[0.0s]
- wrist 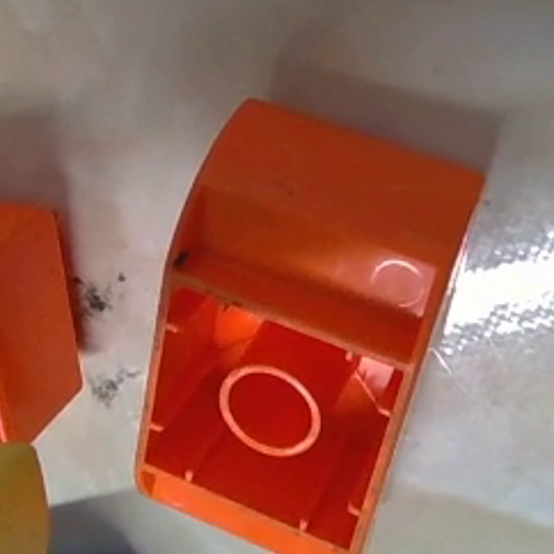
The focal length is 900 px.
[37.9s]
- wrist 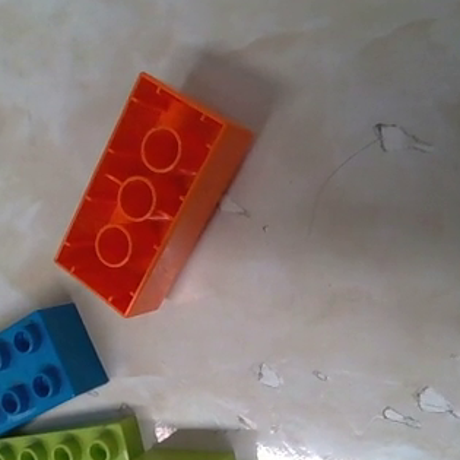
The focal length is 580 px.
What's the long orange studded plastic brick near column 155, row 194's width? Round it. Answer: around 0.04 m
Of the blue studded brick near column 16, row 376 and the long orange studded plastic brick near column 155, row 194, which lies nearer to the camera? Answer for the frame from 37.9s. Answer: the long orange studded plastic brick
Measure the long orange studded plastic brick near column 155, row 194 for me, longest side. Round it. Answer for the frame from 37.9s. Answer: around 0.06 m
